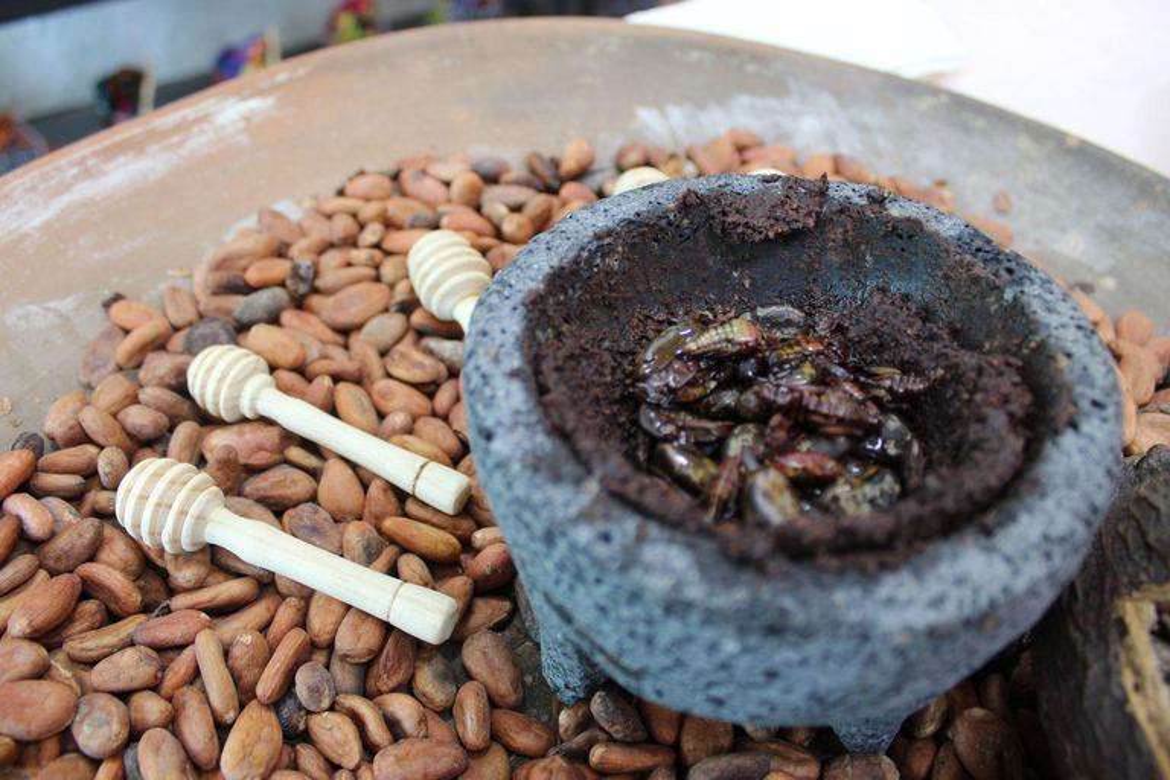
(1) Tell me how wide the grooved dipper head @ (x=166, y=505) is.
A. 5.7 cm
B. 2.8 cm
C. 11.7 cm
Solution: B.
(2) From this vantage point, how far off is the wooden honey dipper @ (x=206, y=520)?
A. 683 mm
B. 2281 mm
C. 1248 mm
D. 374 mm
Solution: D.
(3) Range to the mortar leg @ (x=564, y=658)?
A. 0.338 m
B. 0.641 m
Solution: A.
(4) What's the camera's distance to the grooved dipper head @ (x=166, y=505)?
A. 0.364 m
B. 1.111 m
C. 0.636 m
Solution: A.
